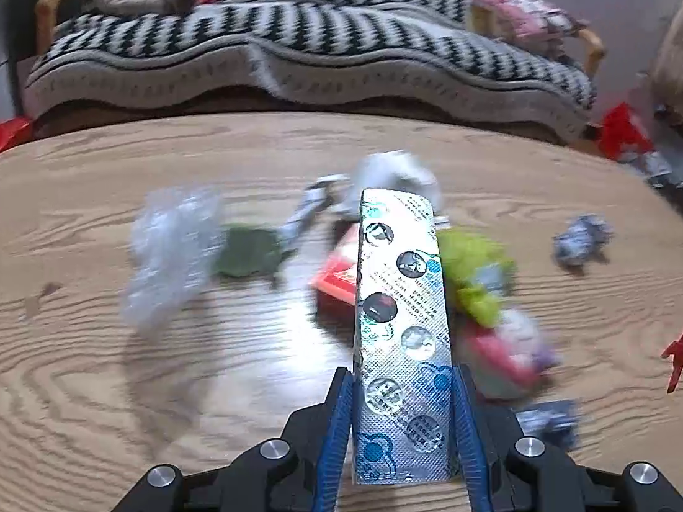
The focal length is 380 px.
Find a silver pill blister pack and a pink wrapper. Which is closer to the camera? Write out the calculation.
Silver pill blister pack: pixel (401, 314), depth ≈ 12.7 cm
Pink wrapper: pixel (512, 352), depth ≈ 21.9 cm
Depths: 12.7 < 21.9
Answer: silver pill blister pack
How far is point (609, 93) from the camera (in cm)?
186.6
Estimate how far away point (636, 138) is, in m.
1.887
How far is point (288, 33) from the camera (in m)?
0.719
